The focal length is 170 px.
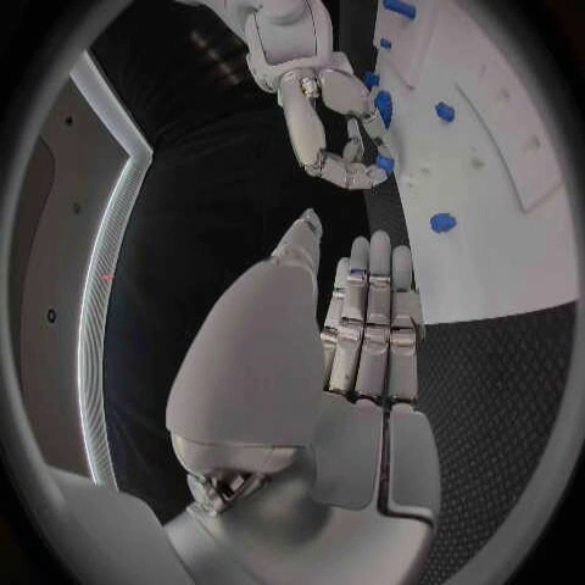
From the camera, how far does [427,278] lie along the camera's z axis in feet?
0.56

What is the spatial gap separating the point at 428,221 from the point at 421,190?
0.118 feet

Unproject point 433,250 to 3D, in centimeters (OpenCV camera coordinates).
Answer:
(16.4, -4.0, 15.5)

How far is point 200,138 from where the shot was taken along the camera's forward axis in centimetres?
97.8

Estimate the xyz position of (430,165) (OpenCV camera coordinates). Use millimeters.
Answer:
(160, -121, 135)

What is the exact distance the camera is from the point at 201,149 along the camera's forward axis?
3.097 ft

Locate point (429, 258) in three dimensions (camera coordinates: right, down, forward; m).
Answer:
(0.165, -0.033, 0.163)

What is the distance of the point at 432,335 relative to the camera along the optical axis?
164 millimetres

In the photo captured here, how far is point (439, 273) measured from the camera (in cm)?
14.6

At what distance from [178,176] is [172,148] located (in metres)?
0.45

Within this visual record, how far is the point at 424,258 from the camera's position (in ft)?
0.57

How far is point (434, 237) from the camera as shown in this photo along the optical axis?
5.90 inches

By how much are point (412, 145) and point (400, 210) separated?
0.09 m

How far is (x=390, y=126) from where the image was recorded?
0.670 ft

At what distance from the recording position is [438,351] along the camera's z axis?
151mm

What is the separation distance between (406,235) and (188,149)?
5.060 feet
